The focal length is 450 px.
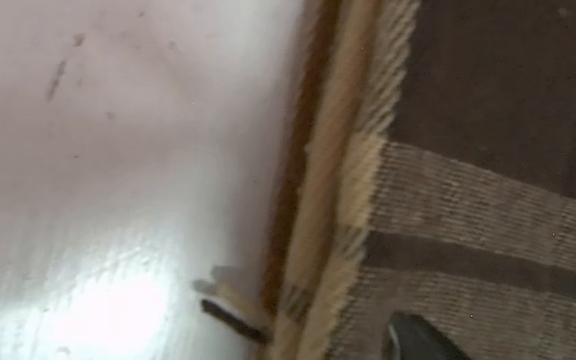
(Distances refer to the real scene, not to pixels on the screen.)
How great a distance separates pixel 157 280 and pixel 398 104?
81 millimetres

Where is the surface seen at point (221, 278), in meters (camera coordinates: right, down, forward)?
(-0.022, 0.028, 0.147)

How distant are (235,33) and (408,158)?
2.23 inches

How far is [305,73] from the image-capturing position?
0.482ft

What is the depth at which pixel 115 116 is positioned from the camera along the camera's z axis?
0.11 meters

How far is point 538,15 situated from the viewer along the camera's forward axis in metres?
0.15

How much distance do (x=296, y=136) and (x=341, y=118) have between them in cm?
2.6

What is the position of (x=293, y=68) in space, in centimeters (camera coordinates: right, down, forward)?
(0.2, -3.3, 14.5)

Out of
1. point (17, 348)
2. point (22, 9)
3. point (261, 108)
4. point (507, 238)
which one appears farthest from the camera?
point (507, 238)

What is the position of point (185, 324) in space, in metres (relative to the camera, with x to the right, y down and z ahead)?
(-0.032, 0.040, 0.143)

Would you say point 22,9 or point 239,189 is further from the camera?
point 239,189

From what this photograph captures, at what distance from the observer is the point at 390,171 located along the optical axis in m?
0.13

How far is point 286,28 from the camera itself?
139 millimetres

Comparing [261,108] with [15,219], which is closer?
[15,219]

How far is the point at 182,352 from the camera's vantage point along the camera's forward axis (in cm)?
14.5

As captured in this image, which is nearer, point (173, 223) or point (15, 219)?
point (15, 219)

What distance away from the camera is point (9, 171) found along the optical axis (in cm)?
10.1

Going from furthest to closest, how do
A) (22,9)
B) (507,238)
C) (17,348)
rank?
(507,238), (17,348), (22,9)

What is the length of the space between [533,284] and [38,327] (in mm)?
152

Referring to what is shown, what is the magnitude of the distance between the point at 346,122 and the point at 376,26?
0.98 inches

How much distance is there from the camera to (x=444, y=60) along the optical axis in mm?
133

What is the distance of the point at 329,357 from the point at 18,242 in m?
0.08

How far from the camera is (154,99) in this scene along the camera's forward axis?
4.70 inches
